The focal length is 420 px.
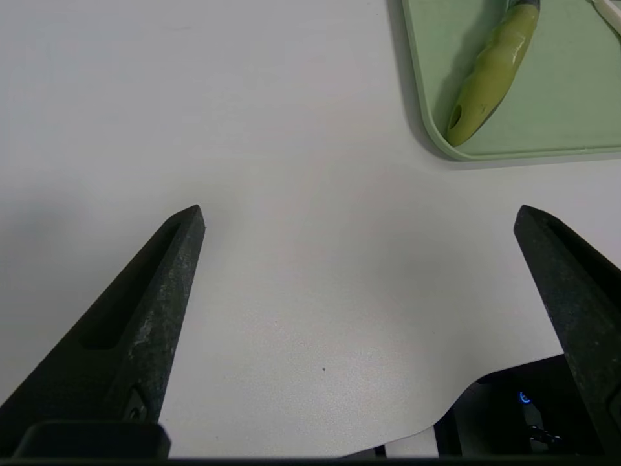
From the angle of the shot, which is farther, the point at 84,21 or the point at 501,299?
the point at 501,299

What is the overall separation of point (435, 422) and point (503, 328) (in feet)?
0.26

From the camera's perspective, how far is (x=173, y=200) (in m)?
0.24

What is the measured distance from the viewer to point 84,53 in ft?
0.76

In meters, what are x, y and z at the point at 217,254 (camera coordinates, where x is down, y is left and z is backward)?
(0.012, 0.052, -0.239)

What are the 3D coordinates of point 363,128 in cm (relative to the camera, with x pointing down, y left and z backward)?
(-6.8, -3.5, -27.2)

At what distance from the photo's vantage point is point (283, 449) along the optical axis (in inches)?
9.22

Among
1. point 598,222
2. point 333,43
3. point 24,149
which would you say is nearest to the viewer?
point 24,149

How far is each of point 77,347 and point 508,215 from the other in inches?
11.32

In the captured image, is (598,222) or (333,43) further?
(598,222)

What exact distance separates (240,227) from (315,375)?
9.7 cm

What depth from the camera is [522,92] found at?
0.31 meters

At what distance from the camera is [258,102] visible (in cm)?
25.5

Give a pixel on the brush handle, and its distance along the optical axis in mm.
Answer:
[488, 77], 270 mm

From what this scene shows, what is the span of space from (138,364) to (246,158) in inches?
7.22

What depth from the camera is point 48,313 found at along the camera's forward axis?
0.21m

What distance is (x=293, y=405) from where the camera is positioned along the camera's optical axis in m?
0.24

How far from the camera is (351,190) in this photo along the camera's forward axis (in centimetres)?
26.5
